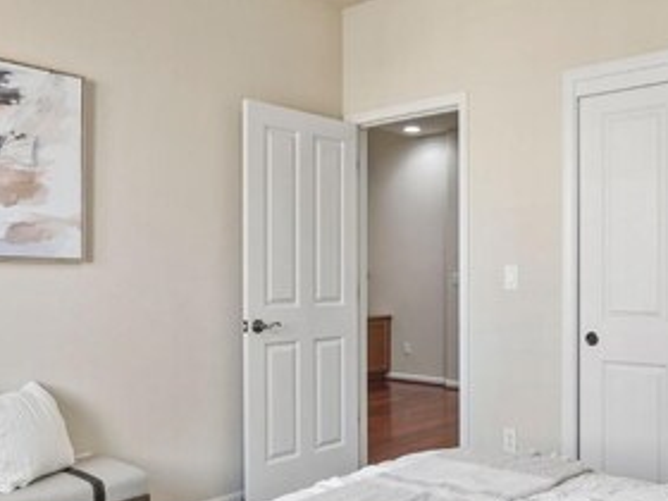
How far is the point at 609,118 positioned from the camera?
10.0 ft

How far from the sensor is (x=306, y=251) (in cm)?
384

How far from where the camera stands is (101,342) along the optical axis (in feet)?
10.7

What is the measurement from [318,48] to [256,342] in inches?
68.5

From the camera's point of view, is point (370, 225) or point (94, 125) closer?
point (94, 125)

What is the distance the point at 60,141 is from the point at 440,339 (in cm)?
484

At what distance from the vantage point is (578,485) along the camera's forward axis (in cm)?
188

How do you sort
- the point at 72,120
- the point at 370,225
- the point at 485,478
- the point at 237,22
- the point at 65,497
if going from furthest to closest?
the point at 370,225 > the point at 237,22 > the point at 72,120 > the point at 65,497 > the point at 485,478

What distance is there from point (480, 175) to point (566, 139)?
51 centimetres

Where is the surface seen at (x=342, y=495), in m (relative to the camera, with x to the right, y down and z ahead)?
(0.03, 0.64, 1.82)

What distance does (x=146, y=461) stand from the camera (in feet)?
11.1

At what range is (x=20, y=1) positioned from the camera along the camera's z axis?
3096 mm

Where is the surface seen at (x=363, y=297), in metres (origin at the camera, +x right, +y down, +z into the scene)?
(0.20, 0.28, 4.23)

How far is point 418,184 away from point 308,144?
378cm

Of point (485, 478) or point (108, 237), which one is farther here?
point (108, 237)

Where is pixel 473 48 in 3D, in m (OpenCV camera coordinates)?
(0.74, -1.04, 3.60)

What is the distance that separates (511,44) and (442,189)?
12.8 feet

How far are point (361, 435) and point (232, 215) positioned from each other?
4.81 ft

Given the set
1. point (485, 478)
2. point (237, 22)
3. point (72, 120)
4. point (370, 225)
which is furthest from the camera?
point (370, 225)

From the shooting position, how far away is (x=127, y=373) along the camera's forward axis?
3.34 meters

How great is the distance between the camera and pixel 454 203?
7125 millimetres

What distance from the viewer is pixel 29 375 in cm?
305

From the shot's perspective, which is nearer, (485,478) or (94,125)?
(485,478)
